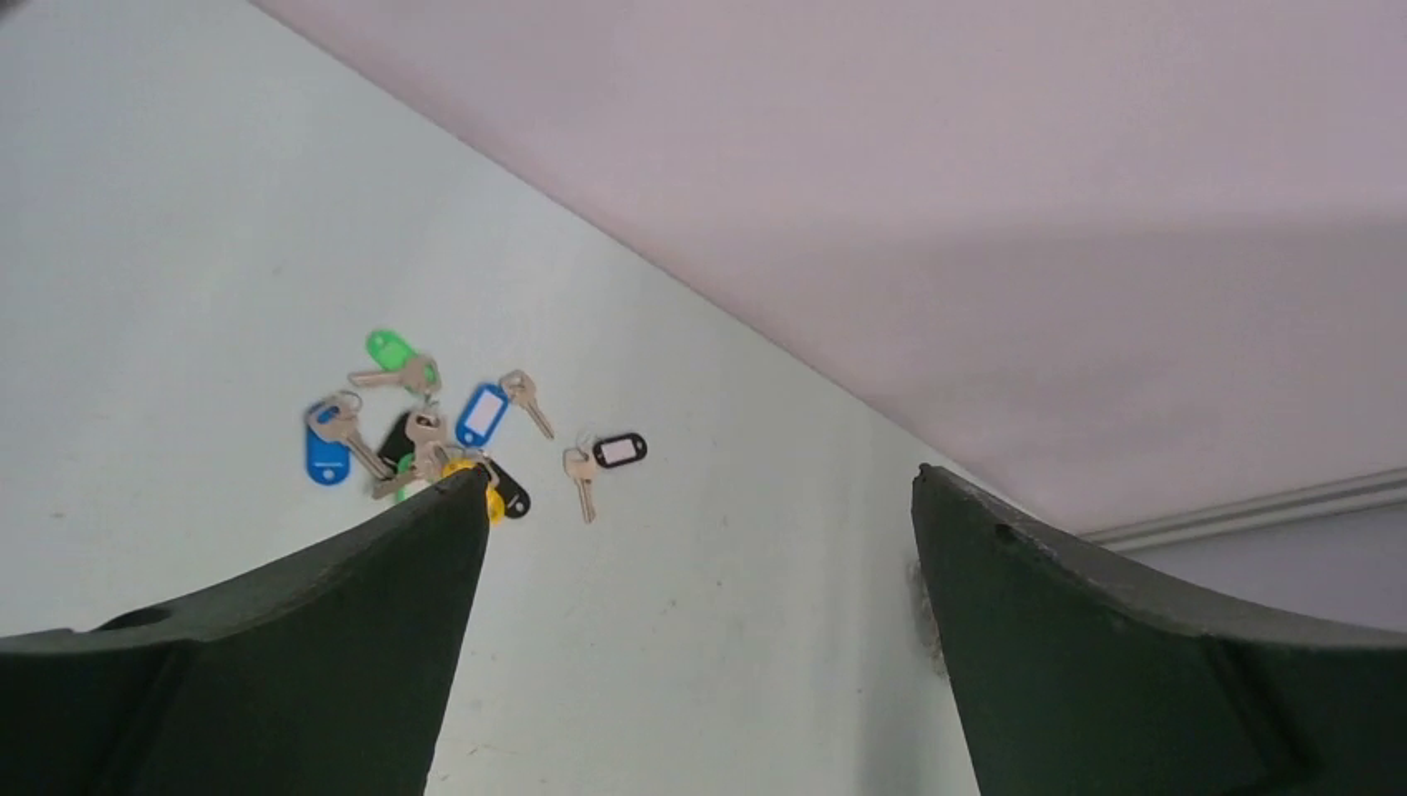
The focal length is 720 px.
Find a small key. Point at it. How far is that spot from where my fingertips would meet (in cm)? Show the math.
Where the fingertips would meet: pixel (700, 490), depth ≈ 14.9 cm
Small key: pixel (515, 382), depth ≈ 49.4 cm
Ahead = object depth - fingertip depth = 49.4 - 14.9 = 34.5 cm
Right of the fingertips ≈ -13.2 cm
Down from the fingertips ≈ -3.1 cm
Distance = √(ahead² + right² + down²) = √(34.5² + (-13.2)² + (-3.1)²) = 37.1 cm
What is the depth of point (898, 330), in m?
0.661
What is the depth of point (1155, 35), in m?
0.411
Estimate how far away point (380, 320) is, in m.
0.445
